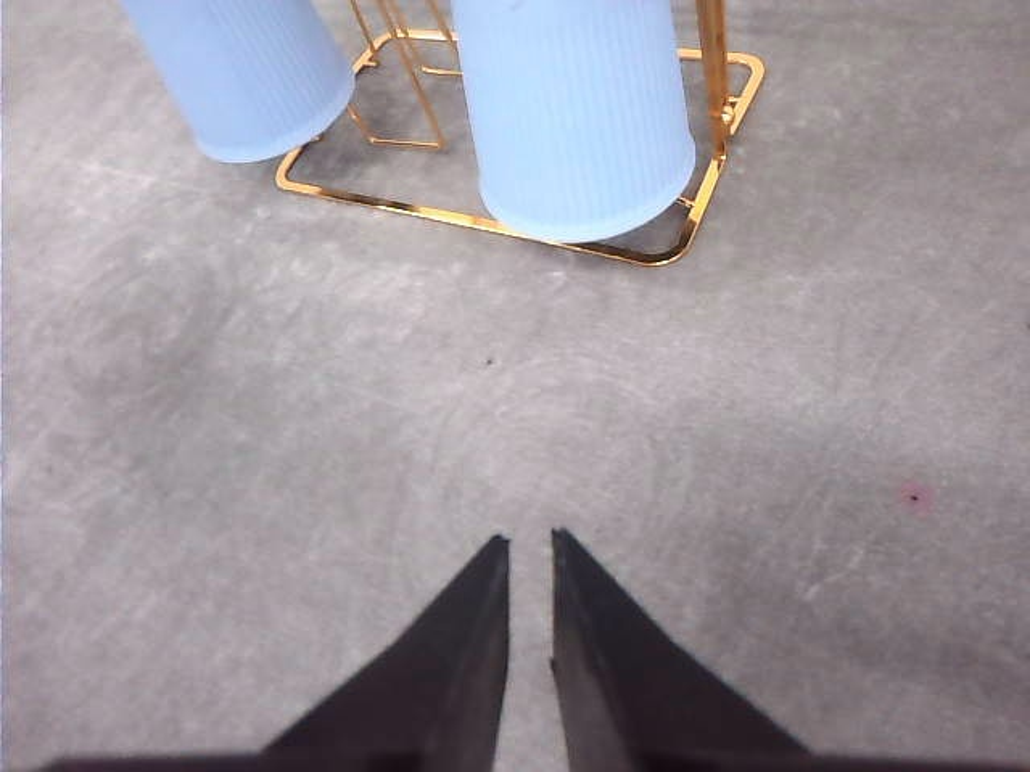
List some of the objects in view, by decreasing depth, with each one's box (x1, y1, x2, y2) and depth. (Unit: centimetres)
- gold wire rack: [275, 0, 764, 267]; 32.5 cm
- light blue cup: [122, 0, 354, 162]; 30.6 cm
- light blue cup: [452, 0, 695, 243]; 22.6 cm

